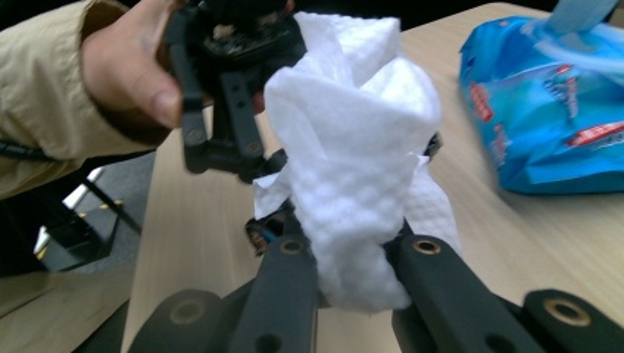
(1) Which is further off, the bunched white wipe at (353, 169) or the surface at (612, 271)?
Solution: surface at (612, 271)
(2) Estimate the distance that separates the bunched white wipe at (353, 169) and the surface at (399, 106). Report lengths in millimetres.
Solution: 17
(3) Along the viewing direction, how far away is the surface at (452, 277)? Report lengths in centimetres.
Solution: 6.2
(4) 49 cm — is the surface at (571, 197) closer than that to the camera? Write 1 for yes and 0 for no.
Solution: 1
